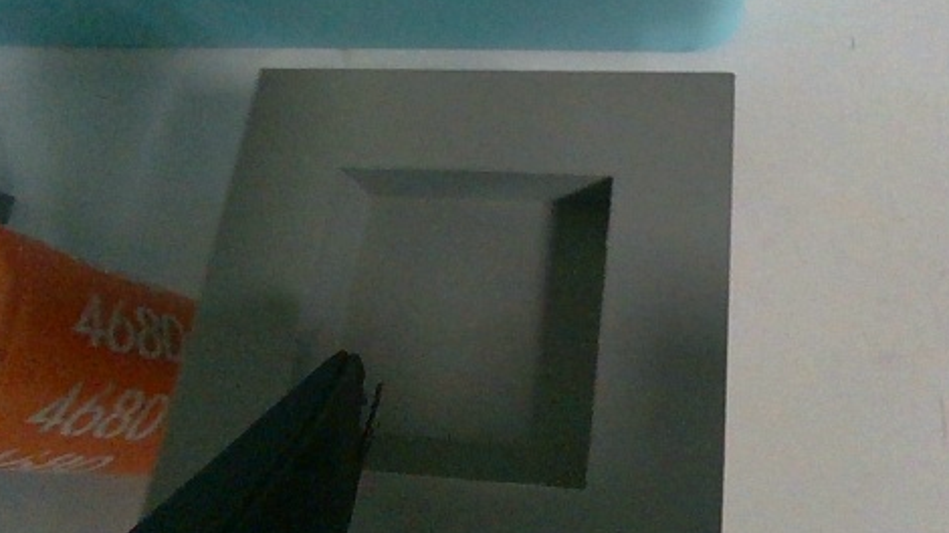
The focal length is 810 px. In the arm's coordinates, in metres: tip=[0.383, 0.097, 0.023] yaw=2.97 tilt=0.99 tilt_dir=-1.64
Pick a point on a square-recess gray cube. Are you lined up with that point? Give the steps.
Square-recess gray cube: at (473, 293)
Spot straight below the gripper: (664, 398)
Error right in the picture ~ -0.033 m
Error up in the picture ~ 0.020 m
Picture right, in the arm's axes = (cos(yaw), sin(yaw)) = (cos(2.97), sin(2.97)) = (-0.985, 0.171)
Picture up, in the arm's axes = (-sin(yaw), cos(yaw)) = (-0.171, -0.985)
Move = error right * picture right + error up * picture up = -0.033 * (-0.985, 0.171) + 0.020 * (-0.171, -0.985) = (0.029, -0.025) m
Goal = tip + move = (0.383, 0.097) + (0.029, -0.025) = (0.412, 0.072) m
Distance to move = sqrt(0.029**2 + (-0.025)**2) = 0.038 m
Lined up (within 0.02 m)? 0.038 >= 0.02, so no
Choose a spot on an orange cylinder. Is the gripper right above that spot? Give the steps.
Orange cylinder: at (55, 362)
Spot straight below the gripper: (664, 398)
Error right in the picture ~ -0.112 m
Error up in the picture ~ 0.009 m
Picture right, in the arm's axes = (cos(yaw), sin(yaw)) = (cos(2.97), sin(2.97)) = (-0.985, 0.171)
Picture up, in the arm's axes = (-sin(yaw), cos(yaw)) = (-0.171, -0.985)
Move = error right * picture right + error up * picture up = -0.112 * (-0.985, 0.171) + 0.009 * (-0.171, -0.985) = (0.109, -0.028) m
Goal = tip + move = (0.383, 0.097) + (0.109, -0.028) = (0.492, 0.069) m
Distance to move = sqrt(0.109**2 + (-0.028)**2) = 0.113 m
Lined up (within 0.02 m)? 0.113 >= 0.02, so no
